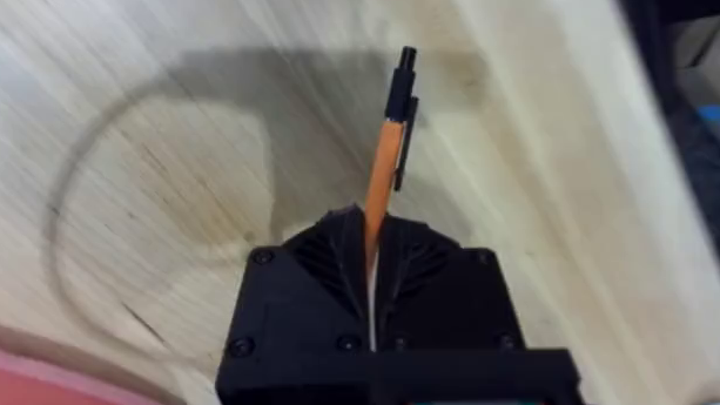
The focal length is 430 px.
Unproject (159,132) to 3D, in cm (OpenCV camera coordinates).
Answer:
(-9.4, -3.3, 20.4)

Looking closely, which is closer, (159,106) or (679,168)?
(159,106)

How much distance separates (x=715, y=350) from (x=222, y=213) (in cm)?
40.4

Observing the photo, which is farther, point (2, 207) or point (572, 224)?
point (572, 224)

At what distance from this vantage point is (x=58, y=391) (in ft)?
0.718

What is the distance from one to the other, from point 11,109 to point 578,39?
0.947 feet

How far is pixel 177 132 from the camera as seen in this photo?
20.6 cm

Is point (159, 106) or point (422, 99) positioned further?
point (422, 99)

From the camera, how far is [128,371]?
229 mm

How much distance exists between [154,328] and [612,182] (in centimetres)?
28.9

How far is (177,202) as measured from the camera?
21.4cm

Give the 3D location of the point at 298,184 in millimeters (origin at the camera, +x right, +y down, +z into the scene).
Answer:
(-32, -9, 227)

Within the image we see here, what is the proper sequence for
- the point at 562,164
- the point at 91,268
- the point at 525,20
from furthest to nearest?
the point at 562,164 → the point at 525,20 → the point at 91,268

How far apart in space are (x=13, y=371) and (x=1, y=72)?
14.0 cm

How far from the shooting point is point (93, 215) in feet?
0.676

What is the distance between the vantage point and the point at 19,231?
0.656 ft

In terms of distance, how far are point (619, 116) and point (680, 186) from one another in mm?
79

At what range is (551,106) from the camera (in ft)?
0.830

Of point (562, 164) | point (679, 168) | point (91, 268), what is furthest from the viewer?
point (679, 168)

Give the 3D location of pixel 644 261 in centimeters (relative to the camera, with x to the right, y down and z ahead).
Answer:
(20.4, 4.2, 30.4)

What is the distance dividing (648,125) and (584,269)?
4.10 inches

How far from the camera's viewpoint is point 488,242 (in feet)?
0.875

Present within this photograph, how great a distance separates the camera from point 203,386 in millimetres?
242
